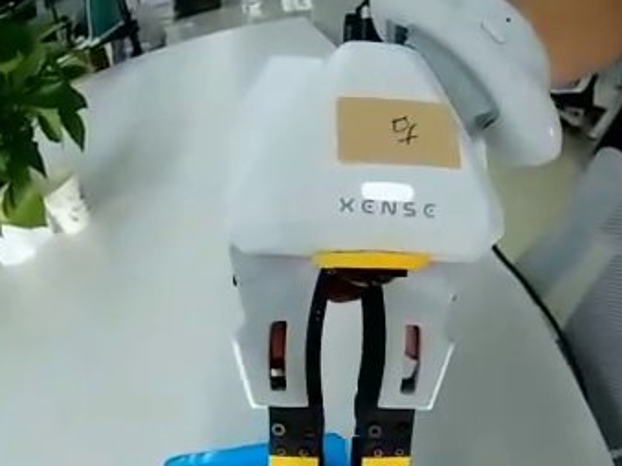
[request] Say the depth of the surface at 131,448.
[reply] Roughly 261mm.
[request] Under 200mm from the camera, the surface at 19,270?
[reply] No.
[request] How much farther off is the surface at 615,167 than the surface at 307,211?
[reply] Roughly 182mm.
[request] How far away does the surface at 210,421 sit from the point where this was shot?
[reply] Roughly 275mm.
[request] From where the camera stands, is the surface at 131,276 or the surface at 149,197 closer?
[reply] The surface at 131,276.
[request] Between the surface at 210,421 and the surface at 19,270, what's the distance?
[reply] Roughly 418mm.
[request] For the log: distance between the surface at 131,448 and the surface at 149,197?
[reply] Roughly 359mm.
